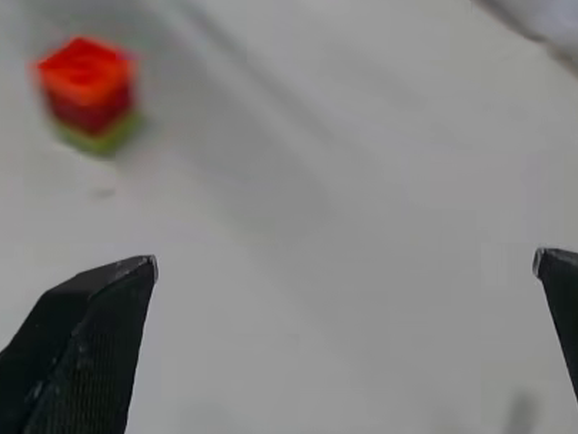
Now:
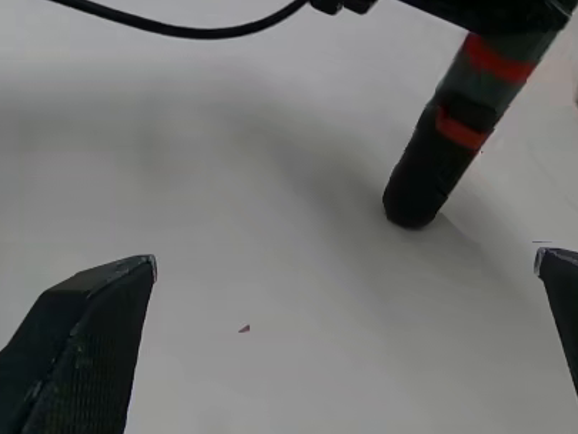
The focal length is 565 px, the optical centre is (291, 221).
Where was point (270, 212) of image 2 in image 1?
hidden
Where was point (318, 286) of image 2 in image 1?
[173, 143]
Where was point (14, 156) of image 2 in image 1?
out of view
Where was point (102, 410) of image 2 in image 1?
on the gripper
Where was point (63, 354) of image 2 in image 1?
on the gripper
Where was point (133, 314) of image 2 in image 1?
on the gripper
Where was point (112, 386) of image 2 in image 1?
on the gripper
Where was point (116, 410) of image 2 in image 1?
on the gripper
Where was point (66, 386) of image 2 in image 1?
on the gripper
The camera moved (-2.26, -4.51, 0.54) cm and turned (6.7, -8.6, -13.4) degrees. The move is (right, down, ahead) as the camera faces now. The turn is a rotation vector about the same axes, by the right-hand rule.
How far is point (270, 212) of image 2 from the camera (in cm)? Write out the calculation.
In image 1: hidden, so can't triangulate
Depth ≈ 30.3 cm
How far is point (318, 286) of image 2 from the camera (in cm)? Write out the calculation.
In image 1: (173, 143)
Lens distortion: small
Without the rotation = (173, 143) rotated by (-6.7, 8.6, 13.4) degrees = (273, 195)
Parallax in y = 195 - 286 = -91 px
Pixels from centre = 195 - 221 = -26 px
Depth = (focal length · move down - pixels from centre · move ahead) / parallax = (565 · (-4.51) - (-26) · 0.54) / (-91) = (-2548.15 - (-14.04)) / (-91) = -2534.11 / (-91) = 27.8 cm
